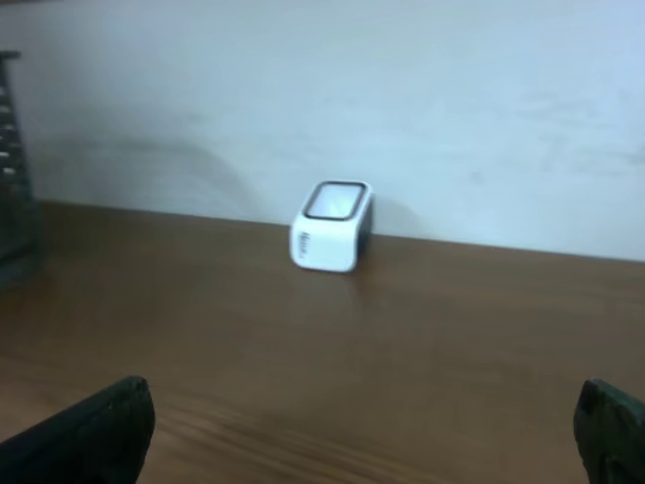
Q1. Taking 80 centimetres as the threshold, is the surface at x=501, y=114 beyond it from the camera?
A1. No.

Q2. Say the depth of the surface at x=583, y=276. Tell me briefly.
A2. About 51.4 centimetres from the camera.

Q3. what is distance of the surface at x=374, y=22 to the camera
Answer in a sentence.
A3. The depth is 57.0 centimetres.

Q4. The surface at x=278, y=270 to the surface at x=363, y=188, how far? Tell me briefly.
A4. Just about 16.4 centimetres.

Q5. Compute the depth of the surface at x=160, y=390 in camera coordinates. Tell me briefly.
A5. 40.2 centimetres.

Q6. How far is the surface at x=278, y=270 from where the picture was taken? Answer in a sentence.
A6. I'd estimate 59.8 centimetres.

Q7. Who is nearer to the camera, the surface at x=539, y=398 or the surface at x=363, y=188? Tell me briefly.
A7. Going with the surface at x=539, y=398.

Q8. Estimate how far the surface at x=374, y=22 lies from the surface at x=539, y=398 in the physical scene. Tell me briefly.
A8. Roughly 48.9 centimetres in a straight line.

